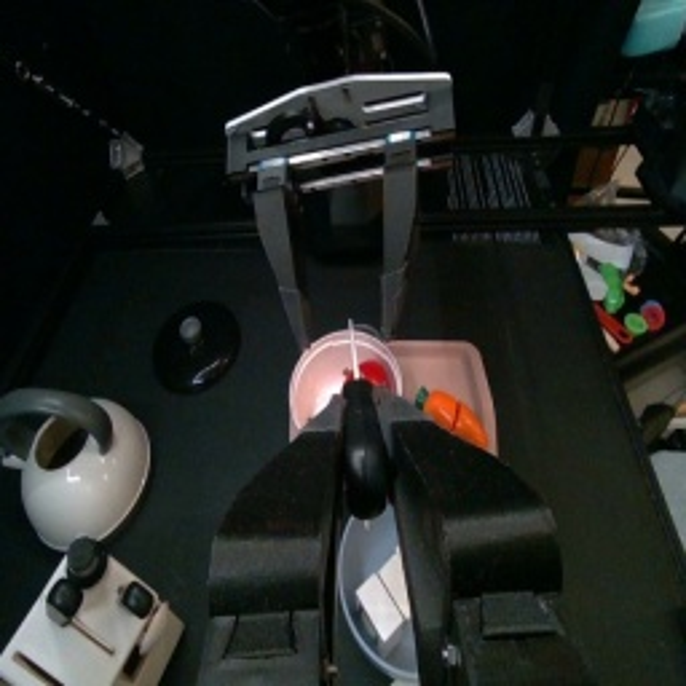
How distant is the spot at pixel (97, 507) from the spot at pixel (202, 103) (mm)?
586 mm

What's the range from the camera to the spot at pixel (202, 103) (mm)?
767 mm

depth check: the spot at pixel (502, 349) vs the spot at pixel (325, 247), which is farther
the spot at pixel (325, 247)

